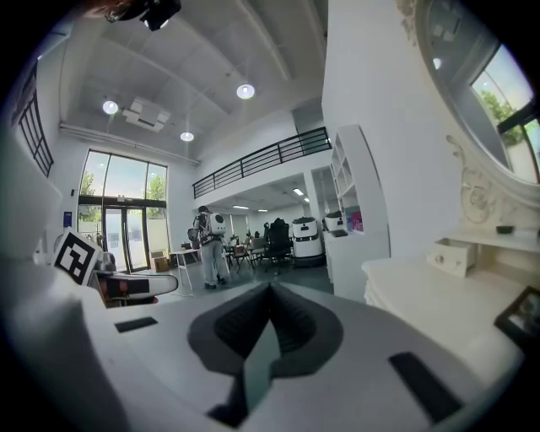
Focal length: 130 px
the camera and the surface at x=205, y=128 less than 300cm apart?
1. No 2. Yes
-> 1
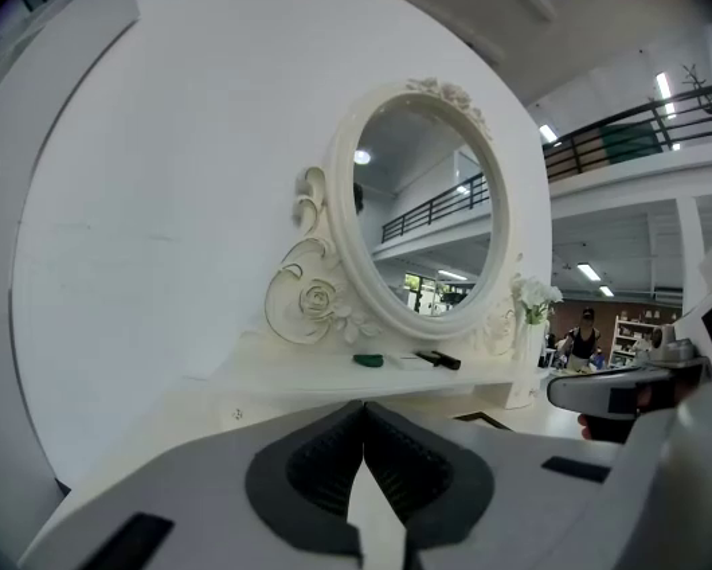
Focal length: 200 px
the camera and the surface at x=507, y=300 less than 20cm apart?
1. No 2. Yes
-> 1
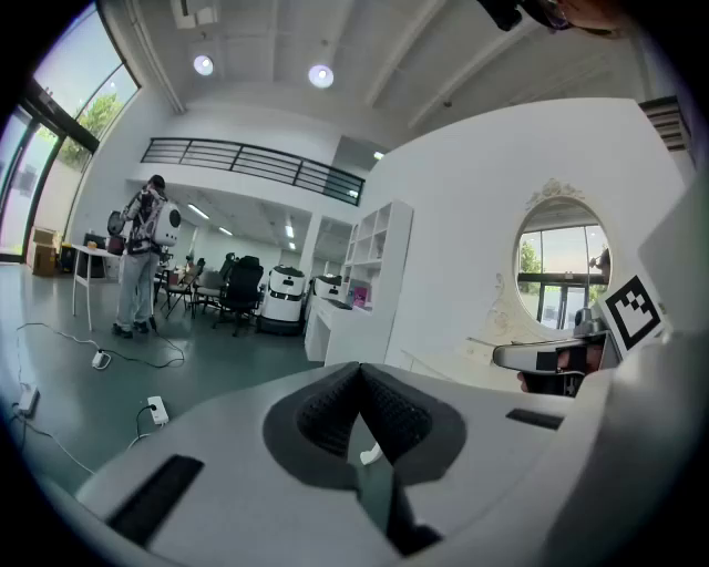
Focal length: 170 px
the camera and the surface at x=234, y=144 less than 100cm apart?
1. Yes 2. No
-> 2
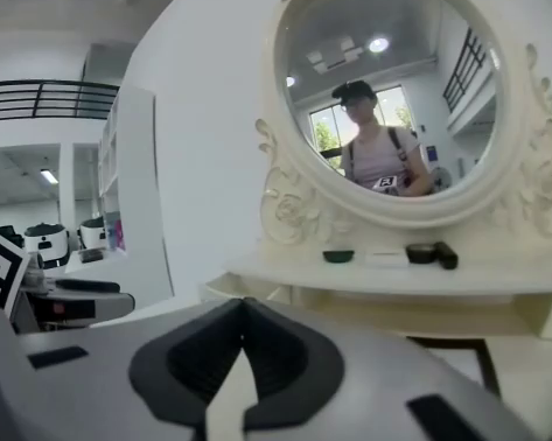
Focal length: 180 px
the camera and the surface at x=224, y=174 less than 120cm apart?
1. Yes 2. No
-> 1
